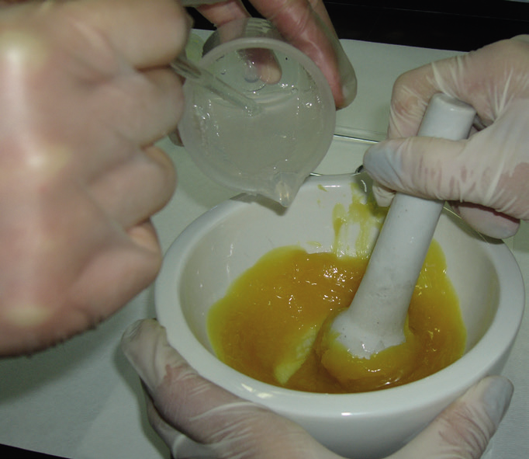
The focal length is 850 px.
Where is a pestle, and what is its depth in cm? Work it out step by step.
Position in the image: (399, 252)
Edges: (357, 356), (458, 100)
Apparent span = √((458 − 357)² + (356 − 100)²) = 275 px
Actual span ≈ 10.5 cm
Depth = focal length × actual span / apparent span = 850 × 10.5 / 275 = 32.5 cm
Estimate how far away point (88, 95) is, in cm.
24.7
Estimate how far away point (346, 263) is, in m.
0.379
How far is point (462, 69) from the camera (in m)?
0.300
